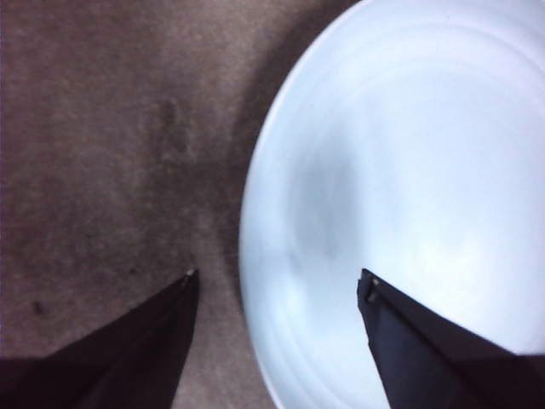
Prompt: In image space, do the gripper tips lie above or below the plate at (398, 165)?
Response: Below.

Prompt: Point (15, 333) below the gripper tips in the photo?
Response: Yes.

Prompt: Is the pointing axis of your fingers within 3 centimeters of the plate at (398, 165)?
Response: No.

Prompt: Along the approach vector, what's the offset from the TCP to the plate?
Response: 4.4 centimeters.

